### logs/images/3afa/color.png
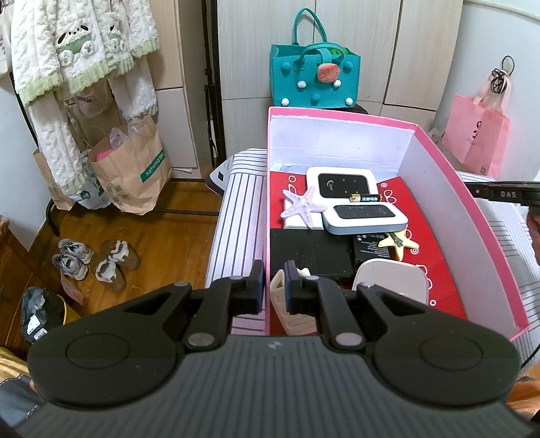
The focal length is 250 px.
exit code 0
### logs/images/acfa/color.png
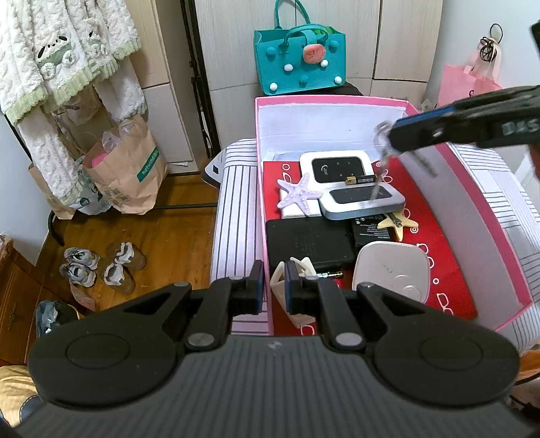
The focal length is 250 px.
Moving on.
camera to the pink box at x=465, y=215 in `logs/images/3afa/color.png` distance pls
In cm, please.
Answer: 20.6 cm
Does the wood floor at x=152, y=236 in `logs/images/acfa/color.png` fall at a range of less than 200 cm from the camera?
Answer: Yes
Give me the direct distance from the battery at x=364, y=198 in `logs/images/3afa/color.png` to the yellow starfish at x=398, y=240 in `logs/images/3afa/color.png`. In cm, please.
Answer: 7.5 cm
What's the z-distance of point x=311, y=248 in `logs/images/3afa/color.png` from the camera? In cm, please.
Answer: 25.5 cm
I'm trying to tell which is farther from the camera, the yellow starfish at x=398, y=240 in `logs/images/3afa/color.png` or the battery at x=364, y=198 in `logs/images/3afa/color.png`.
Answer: The battery
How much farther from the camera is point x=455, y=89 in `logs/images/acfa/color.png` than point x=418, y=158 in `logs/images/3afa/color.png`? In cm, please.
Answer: 46.1 cm
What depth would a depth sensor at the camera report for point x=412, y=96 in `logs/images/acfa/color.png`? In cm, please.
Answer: 106.3 cm
